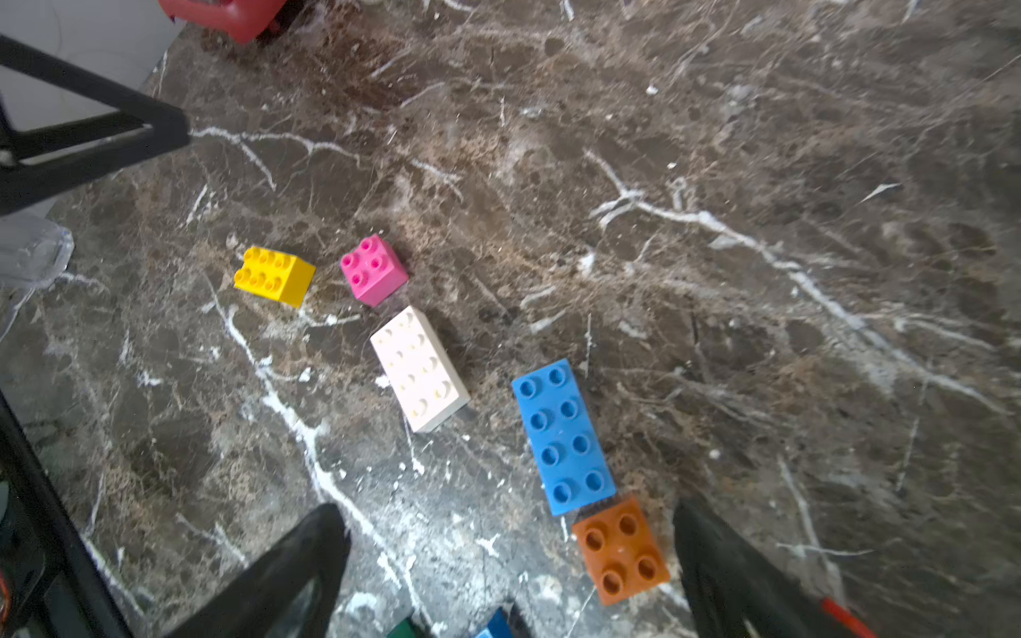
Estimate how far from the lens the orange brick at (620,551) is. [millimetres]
157
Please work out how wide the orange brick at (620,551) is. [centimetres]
3.3
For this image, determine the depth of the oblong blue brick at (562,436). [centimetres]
17.7
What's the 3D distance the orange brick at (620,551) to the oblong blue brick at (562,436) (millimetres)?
51
